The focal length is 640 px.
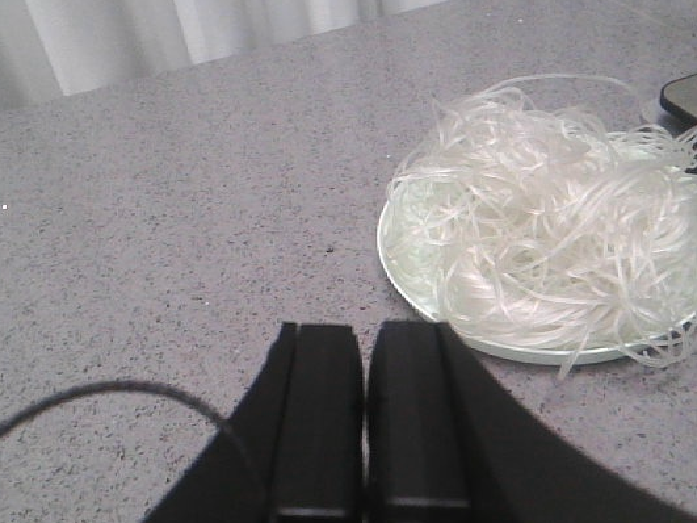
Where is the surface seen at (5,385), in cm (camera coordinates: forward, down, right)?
(35.3, 6.5, -18.0)

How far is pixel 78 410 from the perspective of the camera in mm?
332

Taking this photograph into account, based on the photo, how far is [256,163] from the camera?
482mm

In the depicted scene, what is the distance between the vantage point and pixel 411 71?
560 millimetres

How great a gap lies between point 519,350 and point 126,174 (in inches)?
13.36

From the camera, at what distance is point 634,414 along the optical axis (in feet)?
0.930

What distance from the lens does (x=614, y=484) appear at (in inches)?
2.73

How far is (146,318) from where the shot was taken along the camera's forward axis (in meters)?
0.374

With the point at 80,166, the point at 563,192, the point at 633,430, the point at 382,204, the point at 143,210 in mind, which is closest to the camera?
the point at 633,430

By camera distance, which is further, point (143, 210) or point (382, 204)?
point (143, 210)

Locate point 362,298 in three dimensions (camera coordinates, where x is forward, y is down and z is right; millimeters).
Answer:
(359, 21, 8)

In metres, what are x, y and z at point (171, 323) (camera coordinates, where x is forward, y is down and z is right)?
(0.368, 0.035, -0.099)

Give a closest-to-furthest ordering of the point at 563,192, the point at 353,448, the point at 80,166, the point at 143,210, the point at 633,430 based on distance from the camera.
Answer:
the point at 353,448
the point at 633,430
the point at 563,192
the point at 143,210
the point at 80,166

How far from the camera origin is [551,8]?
615 mm

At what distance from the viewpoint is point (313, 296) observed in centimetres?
36.7

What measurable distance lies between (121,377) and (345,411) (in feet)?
0.922

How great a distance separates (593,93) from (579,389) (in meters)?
0.277

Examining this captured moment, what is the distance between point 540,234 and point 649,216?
0.166 feet

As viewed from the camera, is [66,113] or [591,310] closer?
[591,310]

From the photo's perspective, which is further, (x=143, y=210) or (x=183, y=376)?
(x=143, y=210)

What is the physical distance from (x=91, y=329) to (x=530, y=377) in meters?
0.242

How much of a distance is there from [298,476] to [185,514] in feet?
0.048

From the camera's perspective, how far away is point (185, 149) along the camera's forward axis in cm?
51.3
